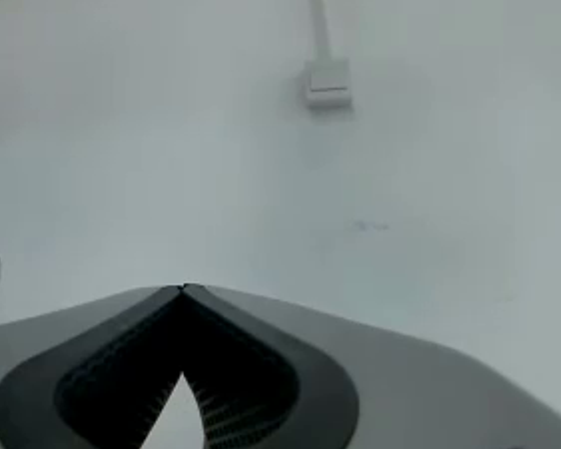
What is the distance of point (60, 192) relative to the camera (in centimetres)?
63.3

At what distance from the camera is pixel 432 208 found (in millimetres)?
530

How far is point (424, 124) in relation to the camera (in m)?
0.527

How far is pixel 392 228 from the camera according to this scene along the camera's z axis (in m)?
0.539

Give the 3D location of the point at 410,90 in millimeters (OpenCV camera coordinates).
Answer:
(250, -228, 528)

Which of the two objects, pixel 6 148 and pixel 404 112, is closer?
pixel 404 112

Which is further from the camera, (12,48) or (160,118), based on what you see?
(12,48)

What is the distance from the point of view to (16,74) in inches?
26.18

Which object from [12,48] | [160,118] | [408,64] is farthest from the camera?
[12,48]

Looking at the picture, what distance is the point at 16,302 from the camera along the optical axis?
66.0 cm

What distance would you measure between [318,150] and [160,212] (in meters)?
0.338

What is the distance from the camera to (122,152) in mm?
607

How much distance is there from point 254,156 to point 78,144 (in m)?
0.462

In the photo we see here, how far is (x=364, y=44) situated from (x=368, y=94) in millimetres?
106

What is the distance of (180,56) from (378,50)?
42.6cm

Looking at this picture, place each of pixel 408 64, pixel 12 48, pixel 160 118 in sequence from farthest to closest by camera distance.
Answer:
pixel 12 48
pixel 160 118
pixel 408 64

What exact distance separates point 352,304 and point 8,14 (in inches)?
60.19

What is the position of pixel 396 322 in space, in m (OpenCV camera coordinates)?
(0.197, 0.167, 0.537)

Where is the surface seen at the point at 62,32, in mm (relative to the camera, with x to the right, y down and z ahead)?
(-655, -579, 636)

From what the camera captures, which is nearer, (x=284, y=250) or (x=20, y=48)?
(x=284, y=250)

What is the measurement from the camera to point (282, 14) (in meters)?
0.552

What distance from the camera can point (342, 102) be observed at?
52.3 cm

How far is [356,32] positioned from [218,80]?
11.83 inches
